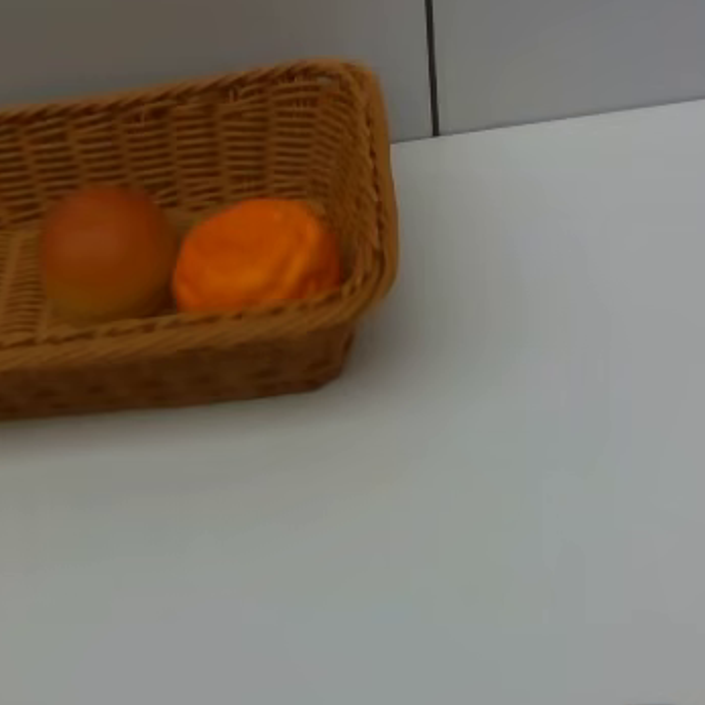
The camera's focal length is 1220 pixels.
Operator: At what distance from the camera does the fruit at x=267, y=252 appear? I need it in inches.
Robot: Roughly 20.3 in.
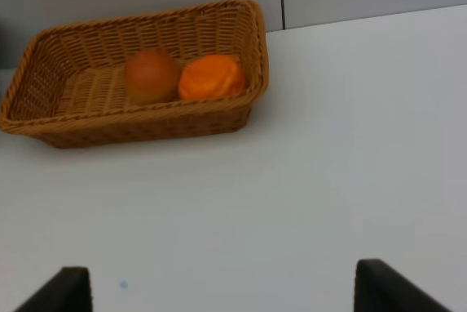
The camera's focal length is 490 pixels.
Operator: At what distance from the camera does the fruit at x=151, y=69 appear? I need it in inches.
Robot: Roughly 21.8 in.
